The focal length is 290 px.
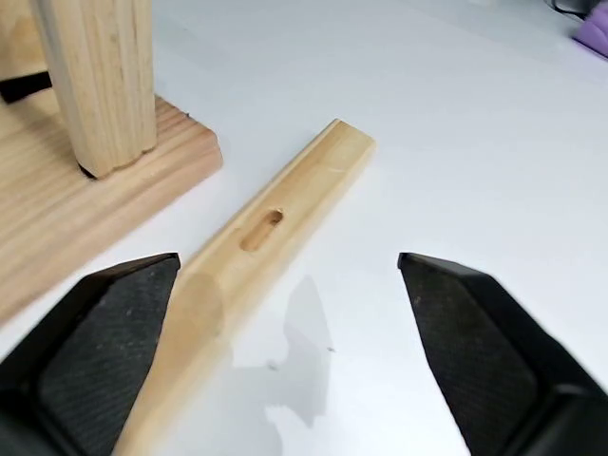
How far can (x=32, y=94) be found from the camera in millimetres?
187

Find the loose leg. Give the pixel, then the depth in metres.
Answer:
(324, 170), 0.185 metres

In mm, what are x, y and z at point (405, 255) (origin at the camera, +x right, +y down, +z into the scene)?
(37, 3, 98)

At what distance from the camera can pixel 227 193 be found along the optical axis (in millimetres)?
187

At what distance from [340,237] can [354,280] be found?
0.098ft

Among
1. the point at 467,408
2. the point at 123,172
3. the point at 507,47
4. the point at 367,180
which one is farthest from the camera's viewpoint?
the point at 507,47

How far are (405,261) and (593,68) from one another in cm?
50.1

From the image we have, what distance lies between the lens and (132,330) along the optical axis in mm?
75

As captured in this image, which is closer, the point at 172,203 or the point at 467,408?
the point at 467,408

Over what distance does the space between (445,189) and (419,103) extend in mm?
108

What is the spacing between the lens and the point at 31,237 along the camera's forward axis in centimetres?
13.7

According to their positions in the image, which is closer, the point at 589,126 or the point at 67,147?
the point at 67,147

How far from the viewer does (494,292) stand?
2.59 inches

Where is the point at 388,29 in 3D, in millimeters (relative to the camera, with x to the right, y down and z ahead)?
(111, -257, 345)

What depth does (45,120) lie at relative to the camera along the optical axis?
17.7cm

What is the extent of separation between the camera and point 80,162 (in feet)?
0.51

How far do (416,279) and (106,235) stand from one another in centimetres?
15.7

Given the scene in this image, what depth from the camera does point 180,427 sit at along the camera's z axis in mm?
119
